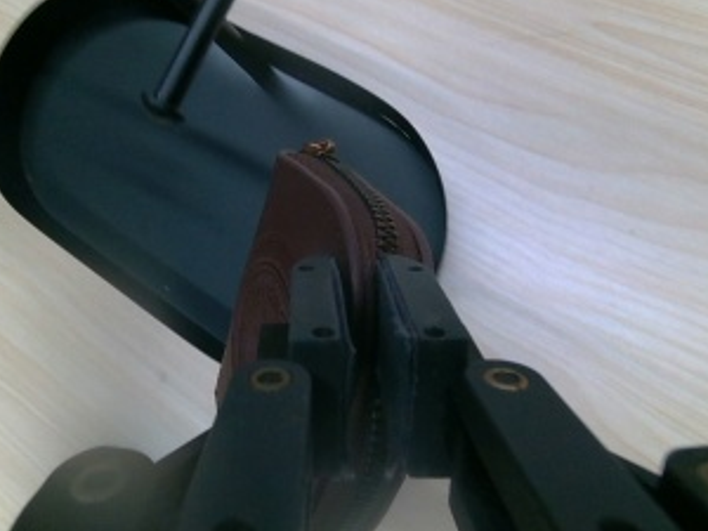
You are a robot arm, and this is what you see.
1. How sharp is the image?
Somewhat soft and grainy
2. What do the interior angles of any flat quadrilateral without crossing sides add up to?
They add up to 360 degrees.
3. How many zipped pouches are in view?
Just one
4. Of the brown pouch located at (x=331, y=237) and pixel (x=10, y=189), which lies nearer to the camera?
The brown pouch located at (x=331, y=237), by the look of it.
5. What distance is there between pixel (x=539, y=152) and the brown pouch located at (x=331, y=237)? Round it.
Best guess: 17 centimeters.
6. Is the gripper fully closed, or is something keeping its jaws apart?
It is closed around an object, which keeps its jaws slightly apart.
